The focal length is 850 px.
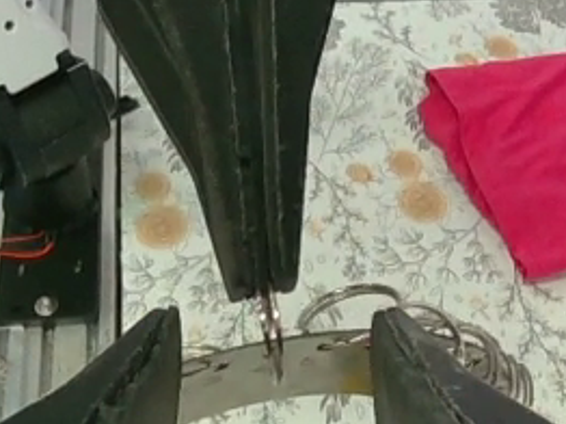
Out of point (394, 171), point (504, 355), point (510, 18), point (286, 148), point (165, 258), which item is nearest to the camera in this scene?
point (286, 148)

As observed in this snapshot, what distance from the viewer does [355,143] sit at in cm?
69.5

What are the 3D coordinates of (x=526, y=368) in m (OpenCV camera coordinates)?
(0.165, 0.106, 0.573)

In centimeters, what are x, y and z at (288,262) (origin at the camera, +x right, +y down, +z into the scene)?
(0.1, 0.9, 15.8)

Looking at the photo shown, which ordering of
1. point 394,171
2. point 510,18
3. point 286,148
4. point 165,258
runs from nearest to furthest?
point 286,148, point 165,258, point 394,171, point 510,18

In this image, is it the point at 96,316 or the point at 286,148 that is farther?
the point at 96,316

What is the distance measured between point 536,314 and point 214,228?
1.609 ft

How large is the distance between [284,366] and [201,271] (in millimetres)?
441

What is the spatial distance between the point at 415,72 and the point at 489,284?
223 millimetres

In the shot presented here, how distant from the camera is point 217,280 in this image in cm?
60.7

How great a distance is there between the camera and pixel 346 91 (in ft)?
2.396

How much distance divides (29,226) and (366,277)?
0.806 feet

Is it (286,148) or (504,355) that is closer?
(286,148)

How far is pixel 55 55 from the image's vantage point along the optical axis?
0.515 metres

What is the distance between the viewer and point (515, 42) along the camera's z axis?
78.1 cm

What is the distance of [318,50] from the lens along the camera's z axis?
145 millimetres

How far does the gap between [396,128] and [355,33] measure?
0.120 m

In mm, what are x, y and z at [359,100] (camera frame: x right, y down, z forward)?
(65, -95, 725)

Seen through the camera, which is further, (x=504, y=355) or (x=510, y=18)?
(x=510, y=18)

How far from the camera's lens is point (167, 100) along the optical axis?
17.5cm

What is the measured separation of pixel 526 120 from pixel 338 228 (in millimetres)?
188

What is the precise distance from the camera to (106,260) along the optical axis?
0.613 meters

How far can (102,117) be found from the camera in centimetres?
54.5
